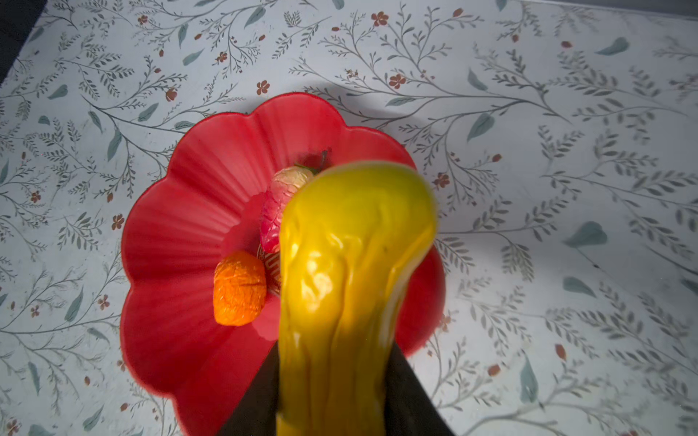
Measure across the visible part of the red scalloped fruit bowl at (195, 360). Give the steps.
Real size ≈ 24.4 cm
Opposite edges: (133, 374), (332, 106)
Size in pixels = √((332 − 133)² + (374 − 106)²) = 334 px
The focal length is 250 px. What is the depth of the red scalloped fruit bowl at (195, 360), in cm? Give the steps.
Distance = focal length × real size ÷ size in pixels = 250 × 24.4 ÷ 334 = 18.3 cm
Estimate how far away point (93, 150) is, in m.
0.296
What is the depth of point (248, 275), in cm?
19.0
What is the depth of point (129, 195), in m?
0.275
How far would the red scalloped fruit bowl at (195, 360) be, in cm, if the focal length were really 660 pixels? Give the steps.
Distance = focal length × real size ÷ size in pixels = 660 × 24.4 ÷ 334 = 48.2 cm
